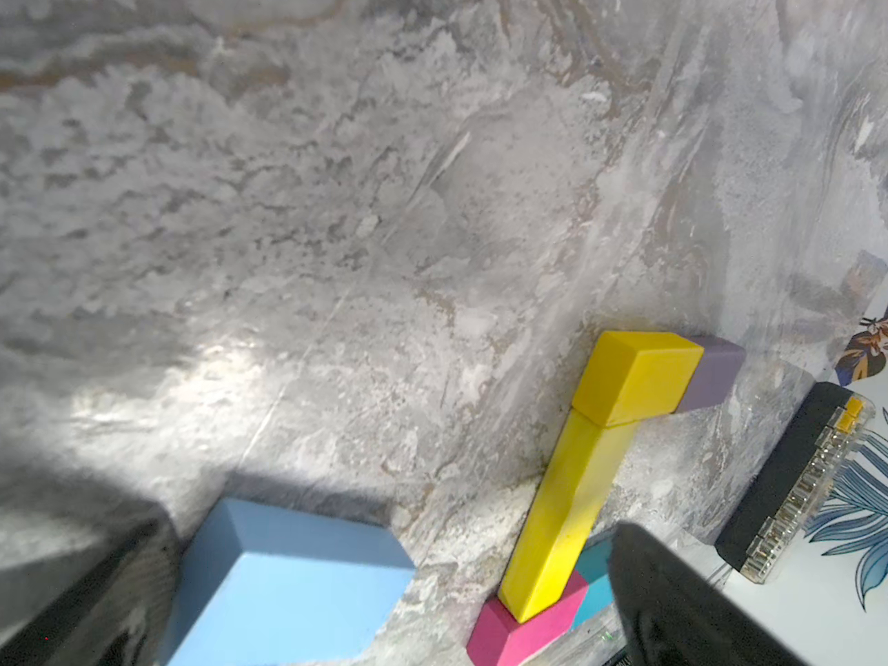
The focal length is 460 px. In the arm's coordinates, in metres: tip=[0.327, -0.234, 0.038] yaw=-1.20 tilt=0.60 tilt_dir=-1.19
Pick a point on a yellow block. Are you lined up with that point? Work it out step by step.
Yellow block: pixel (573, 489)
Spot straight below the gripper: (330, 466)
Error right in the picture ≈ 0.091 m
Error up in the picture ≈ -0.053 m
Picture right, in the arm's axes = (cos(yaw), sin(yaw)) = (cos(-1.20), sin(-1.20)) = (0.362, -0.932)
Picture up, in the arm's axes = (-sin(yaw), cos(yaw)) = (0.932, 0.362)
Move = error right * picture right + error up * picture up = 0.091 * (0.362, -0.932) + (-0.053) * (0.932, 0.362) = (-0.016, -0.104) m
New position = tip + move = (0.327, -0.234) + (-0.016, -0.104) = (0.311, -0.338) m
Length of the move = sqrt((-0.016)^2 + (-0.104)^2) = 0.105 m
Lined up (within 0.02 m)? 0.105 >= 0.02, so no
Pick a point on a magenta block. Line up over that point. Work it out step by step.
Magenta block: pixel (505, 644)
Spot straight below the gripper: (330, 466)
Error right in the picture ≈ 0.064 m
Error up in the picture ≈ -0.119 m
Picture right, in the arm's axes = (cos(yaw), sin(yaw)) = (cos(-1.20), sin(-1.20)) = (0.362, -0.932)
Picture up, in the arm's axes = (-sin(yaw), cos(yaw)) = (0.932, 0.362)
Move = error right * picture right + error up * picture up = 0.064 * (0.362, -0.932) + (-0.119) * (0.932, 0.362) = (-0.088, -0.103) m
New position = tip + move = (0.327, -0.234) + (-0.088, -0.103) = (0.239, -0.337) m
Length of the move = sqrt((-0.088)^2 + (-0.103)^2) = 0.135 m
Lined up already (within 0.02 m)? 0.135 >= 0.02, so no
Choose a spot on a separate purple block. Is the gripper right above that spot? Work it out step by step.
Separate purple block: pixel (720, 362)
Spot straight below the gripper: (330, 466)
Error right in the picture ≈ 0.188 m
Error up in the picture ≈ -0.036 m, after correcting for the viewing angle (in raw pixels, the point is above the landing spot)
Picture right, in the arm's axes = (cos(yaw), sin(yaw)) = (cos(-1.20), sin(-1.20)) = (0.362, -0.932)
Picture up, in the arm's axes = (-sin(yaw), cos(yaw)) = (0.932, 0.362)
Move = error right * picture right + error up * picture up = 0.188 * (0.362, -0.932) + (-0.036) * (0.932, 0.362) = (0.035, -0.188) m
New position = tip + move = (0.327, -0.234) + (0.035, -0.188) = (0.362, -0.422) m
Length of the move = sqrt(0.035^2 + (-0.188)^2) = 0.191 m
Lined up (within 0.02 m)? 0.191 >= 0.02, so no
